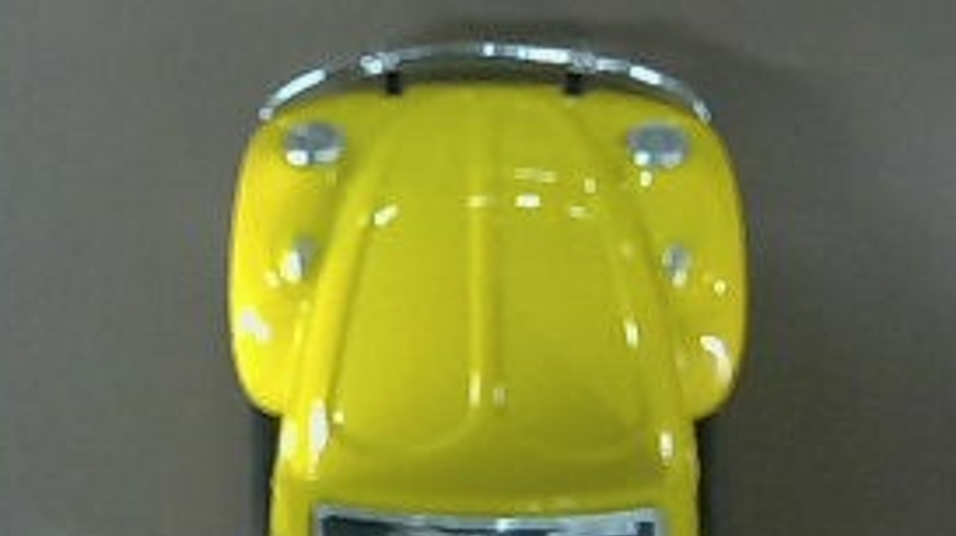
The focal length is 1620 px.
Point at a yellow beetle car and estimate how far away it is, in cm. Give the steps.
Pixel: (492, 236)
Edges: (271, 481), (698, 481)
Apparent size = 698 - 271 = 427 px
Actual size ~ 3.7 cm
Distance = focal length * actual size / apparent size = 1620 * 3.7 / 427 = 14.0 cm
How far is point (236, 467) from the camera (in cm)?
17.6
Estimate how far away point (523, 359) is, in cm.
14.1
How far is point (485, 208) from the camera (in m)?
0.145
